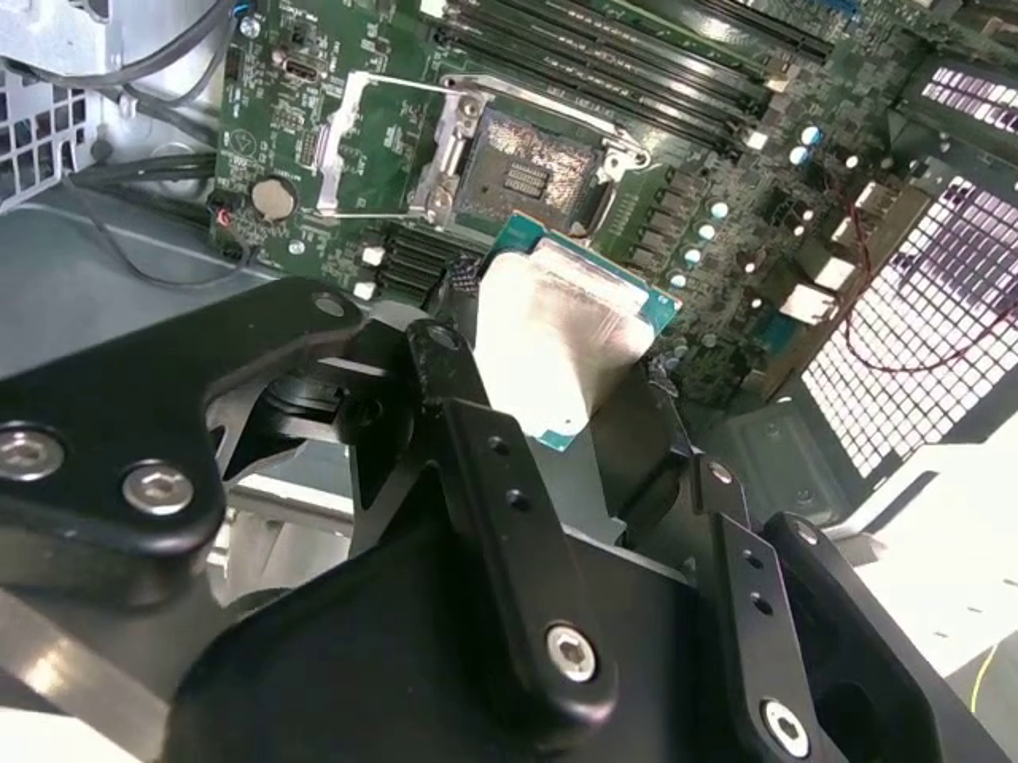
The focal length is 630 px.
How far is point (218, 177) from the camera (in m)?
0.306
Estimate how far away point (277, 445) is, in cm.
10.4
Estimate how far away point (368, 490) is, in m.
0.106
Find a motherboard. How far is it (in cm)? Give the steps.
Pixel: (697, 139)
Endpoints: (215, 203), (888, 203)
Apparent size = 888 - 215 = 673 px
True size ≈ 31.6 cm
Distance = focal length × true size / apparent size = 630 × 31.6 / 673 = 29.6 cm
